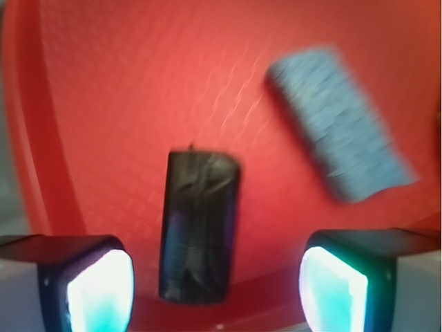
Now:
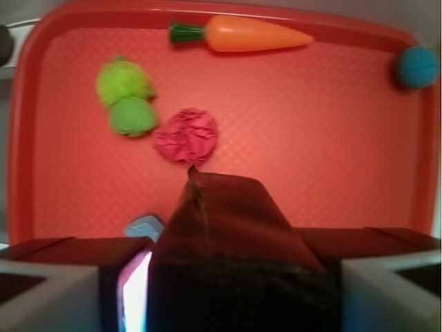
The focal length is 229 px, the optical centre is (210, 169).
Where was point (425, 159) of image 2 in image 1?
out of view
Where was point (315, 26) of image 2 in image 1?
out of view
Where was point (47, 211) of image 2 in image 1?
[101, 115]
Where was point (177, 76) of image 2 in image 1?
out of view
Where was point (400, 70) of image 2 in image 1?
out of view
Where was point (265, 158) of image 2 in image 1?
out of view
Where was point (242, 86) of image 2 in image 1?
out of view
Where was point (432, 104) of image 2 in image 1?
out of view
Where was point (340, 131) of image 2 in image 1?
out of view
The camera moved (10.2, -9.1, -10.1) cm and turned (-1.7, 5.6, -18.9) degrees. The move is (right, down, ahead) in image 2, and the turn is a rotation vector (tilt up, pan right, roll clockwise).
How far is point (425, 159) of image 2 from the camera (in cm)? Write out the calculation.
Match in image 1: out of view, so can't triangulate
Depth by eye ≈ 21.6 cm
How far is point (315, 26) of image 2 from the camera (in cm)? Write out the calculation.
Match in image 1: out of view, so can't triangulate
Depth by eye ≈ 20.4 cm
